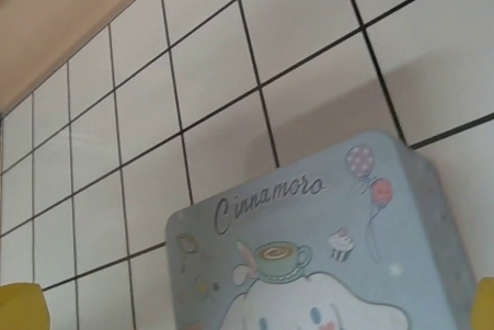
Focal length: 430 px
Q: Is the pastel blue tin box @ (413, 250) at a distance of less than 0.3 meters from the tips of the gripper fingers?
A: yes
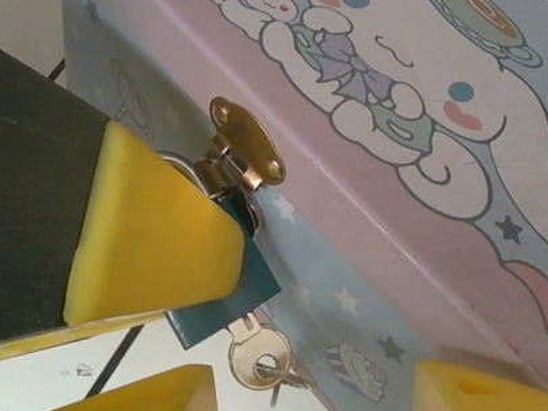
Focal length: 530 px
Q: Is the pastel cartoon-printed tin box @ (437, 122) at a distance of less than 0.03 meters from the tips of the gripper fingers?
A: no
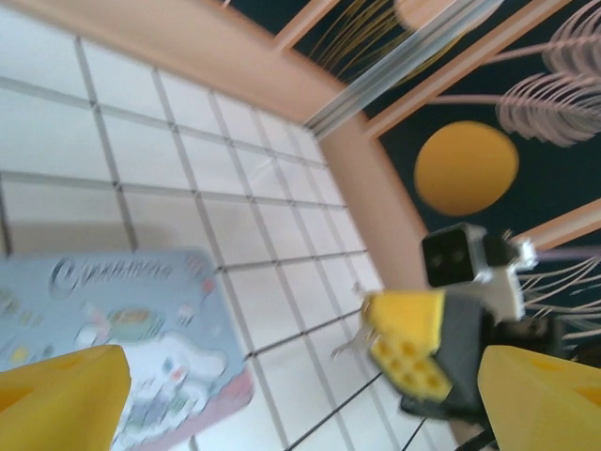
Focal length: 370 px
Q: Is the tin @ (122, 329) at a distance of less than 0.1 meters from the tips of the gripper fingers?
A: no
